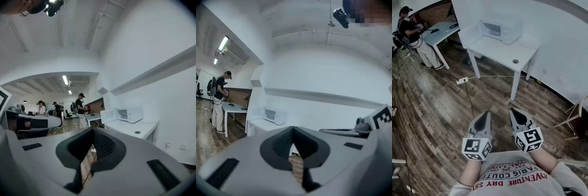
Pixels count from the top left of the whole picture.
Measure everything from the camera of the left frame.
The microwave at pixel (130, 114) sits 83.1 cm from the camera.
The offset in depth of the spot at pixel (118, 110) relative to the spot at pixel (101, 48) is -49.8 cm.
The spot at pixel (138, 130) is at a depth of 55.6 cm.
